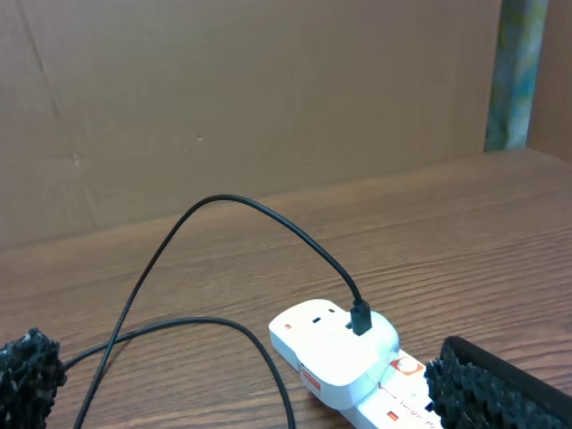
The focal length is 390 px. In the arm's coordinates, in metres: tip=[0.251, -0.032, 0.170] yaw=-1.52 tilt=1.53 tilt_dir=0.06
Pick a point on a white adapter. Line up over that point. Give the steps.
White adapter: at (341, 359)
Where the gripper would land: below the image
Offset right in the image ≈ 0.038 m
Offset up in the image ≈ 0.113 m
Image right, in the arm's axes = (cos(yaw), sin(yaw)) = (cos(-1.52), sin(-1.52)) = (0.051, -0.999)
Image up, in the arm's axes = (-sin(yaw), cos(yaw)) = (0.999, 0.051)
Move = offset right × image right + offset up × image up = 0.038 × (0.051, -0.999) + 0.113 × (0.999, 0.051) = (0.115, -0.032) m
Target = tip + move = (0.251, -0.032) + (0.115, -0.032) = (0.366, -0.064) m
Distance to move = √(0.115² + (-0.032)²) = 0.119 m
Lined up before moving (within 0.02 m)? 0.119 ≥ 0.02, so no
